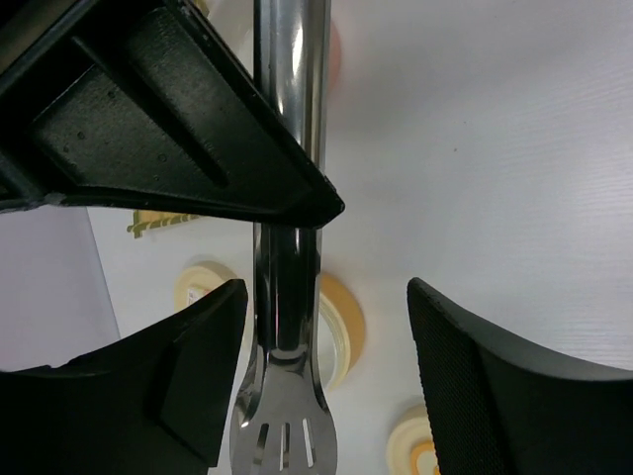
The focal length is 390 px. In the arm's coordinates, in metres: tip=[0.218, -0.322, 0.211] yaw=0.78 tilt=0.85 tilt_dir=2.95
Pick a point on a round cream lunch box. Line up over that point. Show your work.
Round cream lunch box: at (341, 332)
Spot straight below the gripper: (323, 287)
Offset right in the picture ≈ -0.079 m (measured parallel to the ground, though from here the point appears right of the landing spot)
Offset up in the picture ≈ -0.099 m
Picture right, in the arm's axes = (cos(yaw), sin(yaw)) = (cos(0.78), sin(0.78)) = (0.711, 0.703)
Picture up, in the arm's axes = (-sin(yaw), cos(yaw)) = (-0.703, 0.711)
Move = offset right · picture right + offset up · picture up = -0.079 · (0.711, 0.703) + (-0.099) · (-0.703, 0.711) = (0.013, -0.126) m
Goal = tip + move = (0.218, -0.322) + (0.013, -0.126) = (0.231, -0.448) m
Distance to move = √(0.013² + (-0.126)²) = 0.127 m
Already lined up (within 0.02 m)? 0.127 ≥ 0.02, so no
